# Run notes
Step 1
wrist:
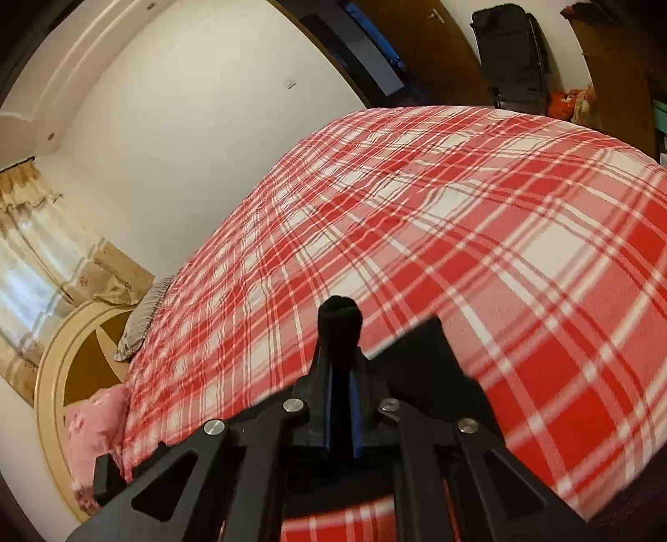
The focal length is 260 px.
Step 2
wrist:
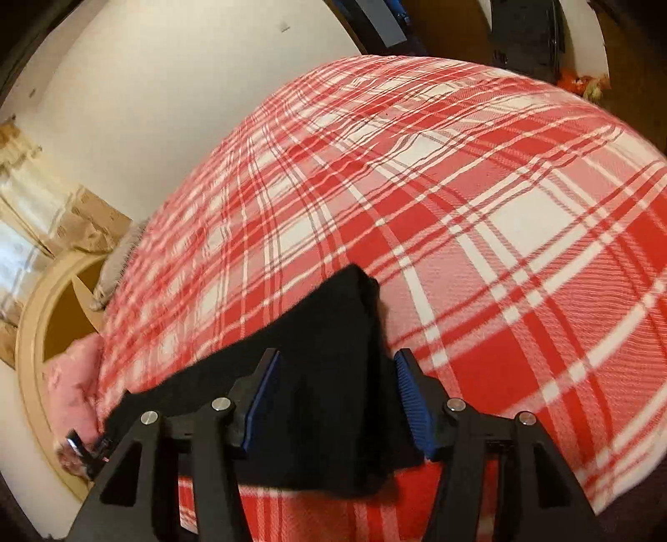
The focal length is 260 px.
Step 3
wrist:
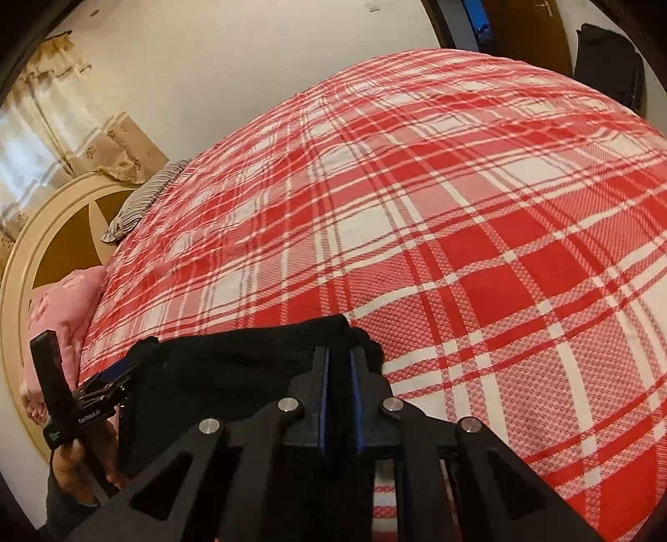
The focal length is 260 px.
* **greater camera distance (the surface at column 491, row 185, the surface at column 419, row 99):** surface at column 419, row 99
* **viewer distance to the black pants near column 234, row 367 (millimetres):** 165
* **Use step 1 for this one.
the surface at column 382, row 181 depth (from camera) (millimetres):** 459
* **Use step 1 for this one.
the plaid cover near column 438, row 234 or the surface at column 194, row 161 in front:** plaid cover near column 438, row 234
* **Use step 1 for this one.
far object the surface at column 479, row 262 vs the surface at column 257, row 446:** surface at column 479, row 262
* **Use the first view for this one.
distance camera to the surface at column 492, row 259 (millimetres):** 181
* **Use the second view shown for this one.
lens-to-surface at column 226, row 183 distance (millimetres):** 604
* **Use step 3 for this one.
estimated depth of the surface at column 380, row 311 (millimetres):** 148
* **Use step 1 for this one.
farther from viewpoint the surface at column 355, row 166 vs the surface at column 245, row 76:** surface at column 245, row 76
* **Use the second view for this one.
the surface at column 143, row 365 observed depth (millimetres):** 423
